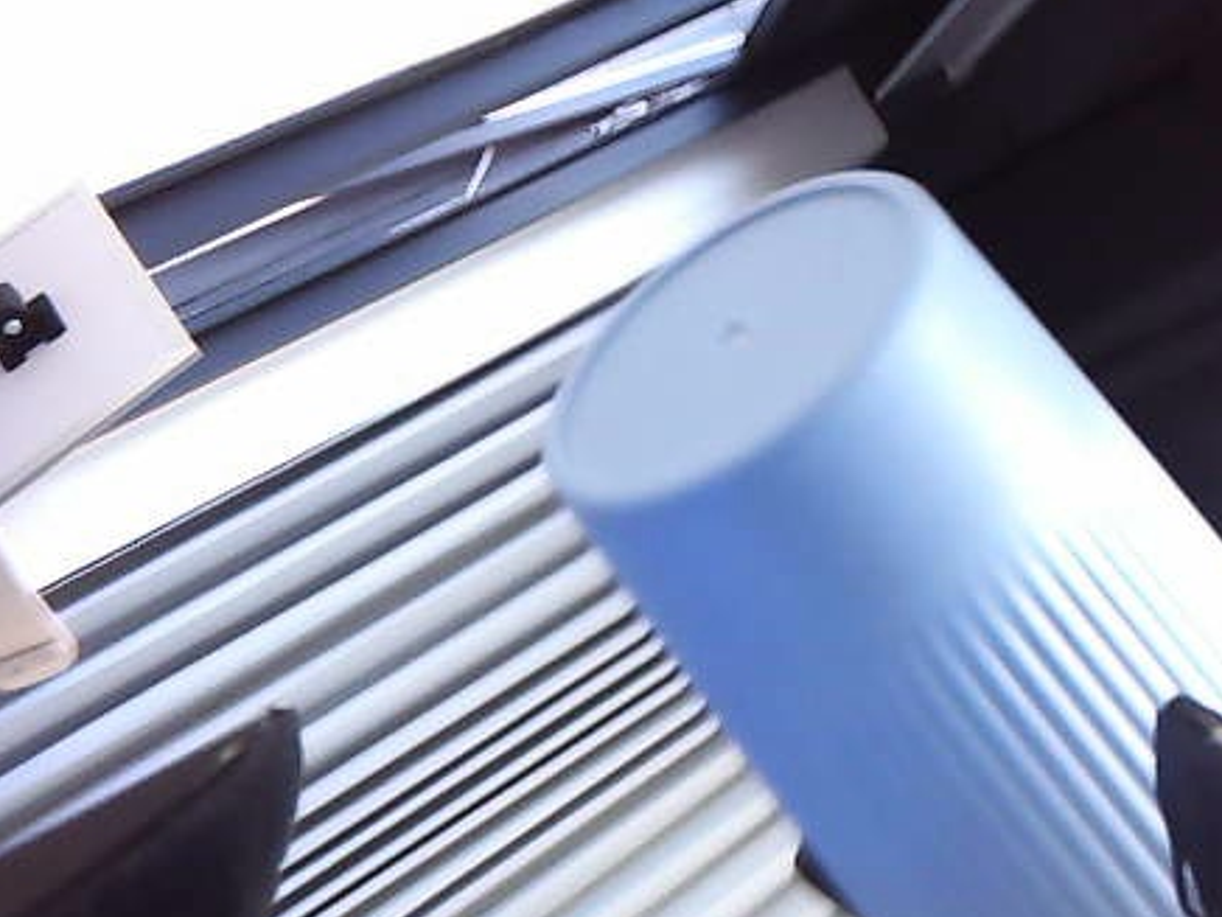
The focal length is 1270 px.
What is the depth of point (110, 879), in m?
0.095
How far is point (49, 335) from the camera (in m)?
0.983
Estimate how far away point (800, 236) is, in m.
0.212
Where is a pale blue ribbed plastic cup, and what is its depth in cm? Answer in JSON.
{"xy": [929, 581], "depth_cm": 17.6}
